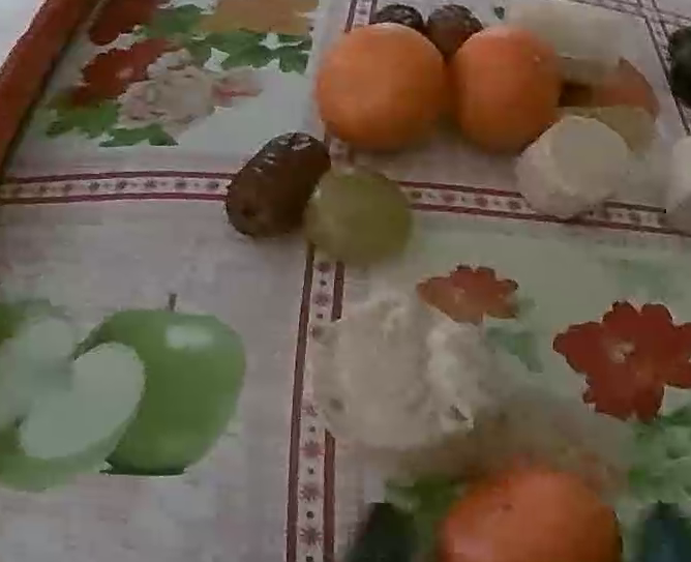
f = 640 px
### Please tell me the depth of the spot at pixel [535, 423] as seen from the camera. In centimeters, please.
13.7 cm

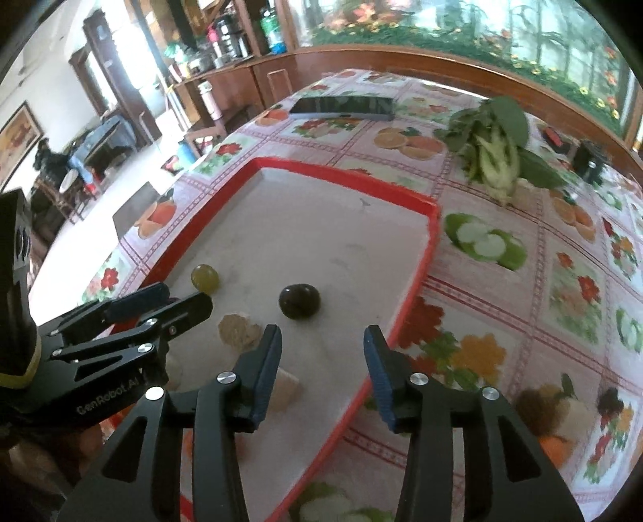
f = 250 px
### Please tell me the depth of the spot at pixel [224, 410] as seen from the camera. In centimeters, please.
6.2 cm

